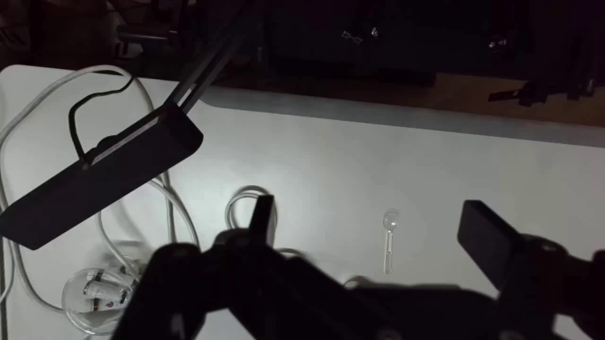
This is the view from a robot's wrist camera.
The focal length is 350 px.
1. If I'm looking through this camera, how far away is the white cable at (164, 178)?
58.9 cm
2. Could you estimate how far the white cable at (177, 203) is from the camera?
58.9 cm
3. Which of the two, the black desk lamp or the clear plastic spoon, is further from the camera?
The clear plastic spoon
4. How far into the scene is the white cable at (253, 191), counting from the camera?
59.9 cm
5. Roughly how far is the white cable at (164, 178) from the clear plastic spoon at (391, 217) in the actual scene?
39.8 cm
